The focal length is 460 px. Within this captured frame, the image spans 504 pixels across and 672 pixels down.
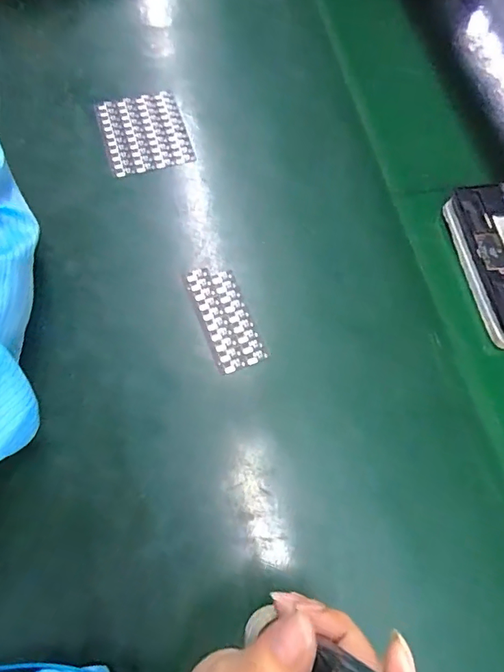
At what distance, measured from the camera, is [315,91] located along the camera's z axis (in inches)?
19.46

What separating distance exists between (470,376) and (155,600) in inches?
11.71

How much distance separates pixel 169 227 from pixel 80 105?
0.191 meters

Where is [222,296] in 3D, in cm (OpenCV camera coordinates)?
(-2.5, -3.4, 39.6)

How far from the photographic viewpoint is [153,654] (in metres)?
0.307

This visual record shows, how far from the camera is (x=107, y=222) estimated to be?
415 millimetres

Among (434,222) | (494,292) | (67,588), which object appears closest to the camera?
(67,588)

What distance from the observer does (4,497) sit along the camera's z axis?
1.070ft

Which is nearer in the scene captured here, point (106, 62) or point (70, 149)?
point (70, 149)

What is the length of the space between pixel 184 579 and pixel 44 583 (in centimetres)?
9.6

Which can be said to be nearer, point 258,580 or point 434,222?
point 258,580

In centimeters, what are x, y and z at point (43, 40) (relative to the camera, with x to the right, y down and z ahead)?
(-22.8, -32.3, 50.0)

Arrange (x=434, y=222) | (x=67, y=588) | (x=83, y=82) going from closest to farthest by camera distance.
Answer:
1. (x=67, y=588)
2. (x=434, y=222)
3. (x=83, y=82)

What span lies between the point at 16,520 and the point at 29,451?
0.157ft

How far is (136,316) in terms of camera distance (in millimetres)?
384

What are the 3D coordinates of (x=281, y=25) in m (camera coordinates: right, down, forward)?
(0.035, -0.377, 0.555)

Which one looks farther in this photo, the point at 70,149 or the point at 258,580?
the point at 70,149

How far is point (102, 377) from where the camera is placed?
1.197ft

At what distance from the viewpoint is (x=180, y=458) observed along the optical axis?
34.4 cm

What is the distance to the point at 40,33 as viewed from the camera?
50.3cm

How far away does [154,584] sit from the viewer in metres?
0.321

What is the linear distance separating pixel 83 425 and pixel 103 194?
0.721 ft

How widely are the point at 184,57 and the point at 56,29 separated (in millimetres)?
142
